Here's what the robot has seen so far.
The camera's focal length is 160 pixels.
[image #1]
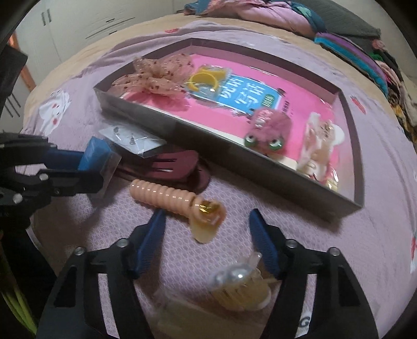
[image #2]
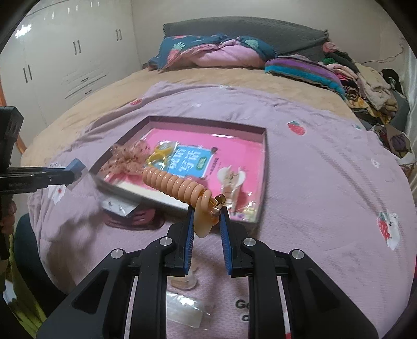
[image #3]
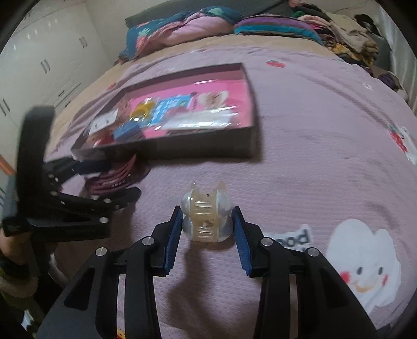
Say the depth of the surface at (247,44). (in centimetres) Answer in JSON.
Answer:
{"value_cm": 55}
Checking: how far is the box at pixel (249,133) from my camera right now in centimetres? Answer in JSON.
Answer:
{"value_cm": 14}
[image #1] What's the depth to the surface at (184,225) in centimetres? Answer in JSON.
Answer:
{"value_cm": 11}
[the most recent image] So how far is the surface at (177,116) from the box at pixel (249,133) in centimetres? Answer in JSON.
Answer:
{"value_cm": 8}
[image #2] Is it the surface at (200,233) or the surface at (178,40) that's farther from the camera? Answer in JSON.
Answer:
{"value": "surface at (178,40)"}
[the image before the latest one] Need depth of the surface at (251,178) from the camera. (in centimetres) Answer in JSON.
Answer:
{"value_cm": 27}
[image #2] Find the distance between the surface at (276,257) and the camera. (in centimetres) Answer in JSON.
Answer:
{"value_cm": 7}
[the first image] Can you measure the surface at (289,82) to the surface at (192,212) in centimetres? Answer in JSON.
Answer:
{"value_cm": 26}
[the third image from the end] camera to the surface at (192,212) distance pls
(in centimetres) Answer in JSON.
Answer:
{"value_cm": 10}
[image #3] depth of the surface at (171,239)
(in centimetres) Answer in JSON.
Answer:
{"value_cm": 8}
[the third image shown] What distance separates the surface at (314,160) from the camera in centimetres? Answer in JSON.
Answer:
{"value_cm": 14}
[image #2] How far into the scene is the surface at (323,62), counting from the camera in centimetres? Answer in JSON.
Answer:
{"value_cm": 109}
